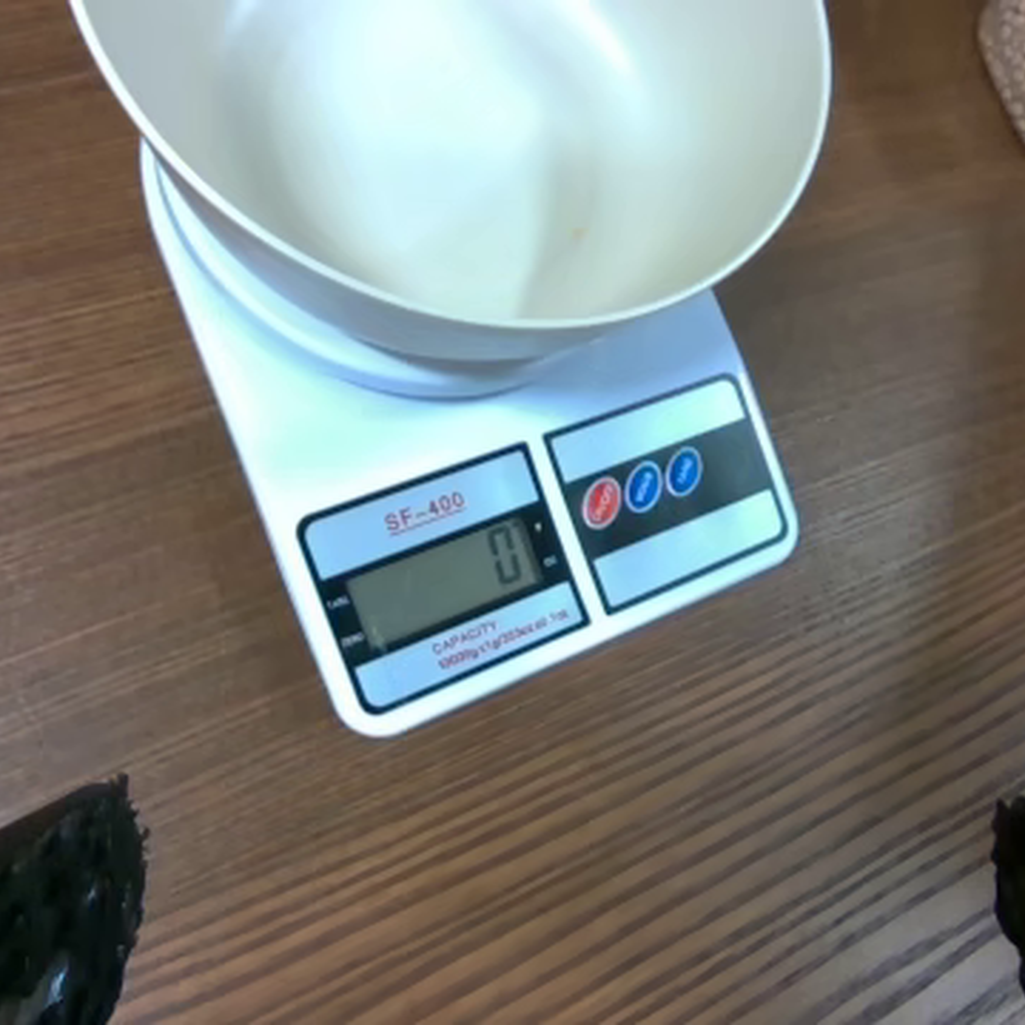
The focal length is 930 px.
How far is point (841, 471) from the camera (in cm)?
32.3
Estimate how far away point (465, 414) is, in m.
0.26
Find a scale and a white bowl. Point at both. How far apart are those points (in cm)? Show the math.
Scale: pixel (511, 502), depth ≈ 26.1 cm
White bowl: pixel (491, 172), depth ≈ 26.1 cm
Difference across the image ≈ 9.4 cm
Depth difference = 26.1 - 26.1 = 0.0 cm
Total distance = √(difference across the image² + depth difference²) = √(9.4² + 0.0²) = 9.4 cm
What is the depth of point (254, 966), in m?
0.24
